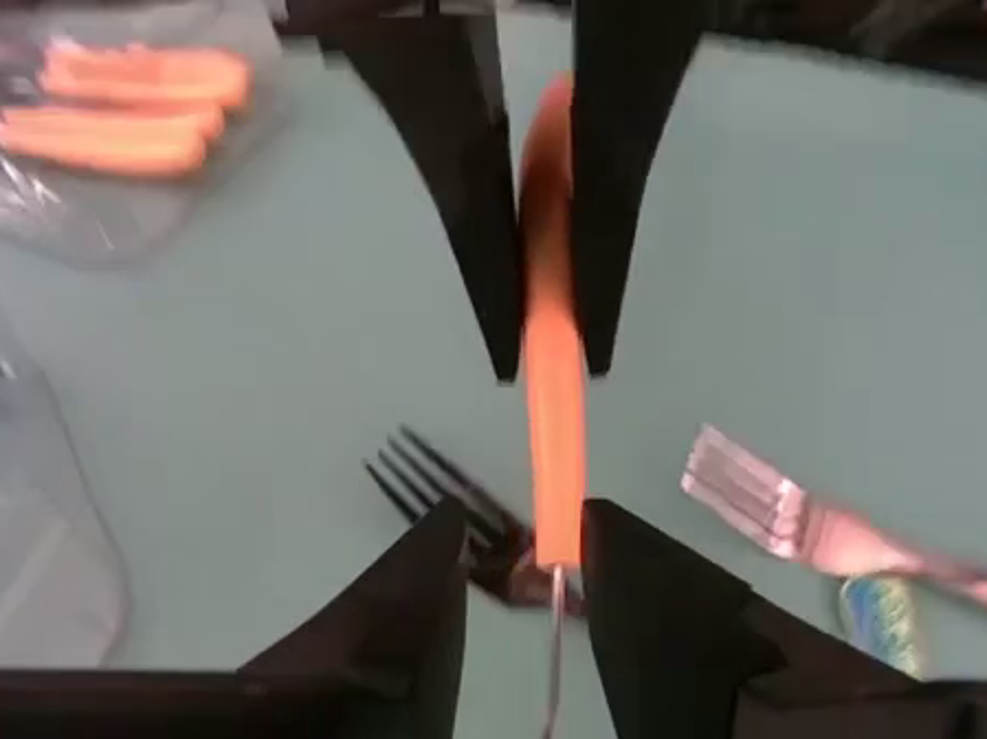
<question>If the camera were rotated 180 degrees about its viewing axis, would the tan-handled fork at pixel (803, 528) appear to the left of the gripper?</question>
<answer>Yes.</answer>
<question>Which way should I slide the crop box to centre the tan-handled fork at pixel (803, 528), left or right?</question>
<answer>Right.</answer>
